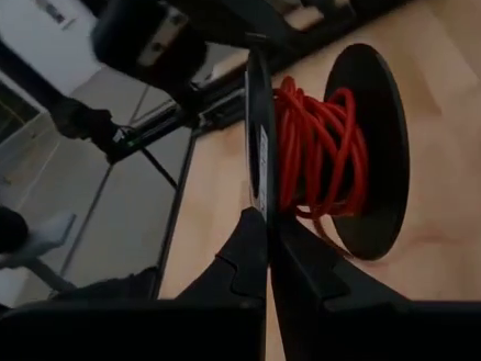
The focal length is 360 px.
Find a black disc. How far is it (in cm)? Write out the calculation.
Location: (368, 233)
Endpoints: (360, 44), (376, 258)
Size in pixels = sqrt((376 - 360)^2 + (258 - 44)^2) = 215 px
Real size ≈ 7.4 cm
Distance = focal length * real size / size in pixels = 360 * 7.4 / 215 = 12.4 cm
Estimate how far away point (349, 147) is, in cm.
11.7
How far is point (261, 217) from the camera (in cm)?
9.9
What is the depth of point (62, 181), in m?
3.578
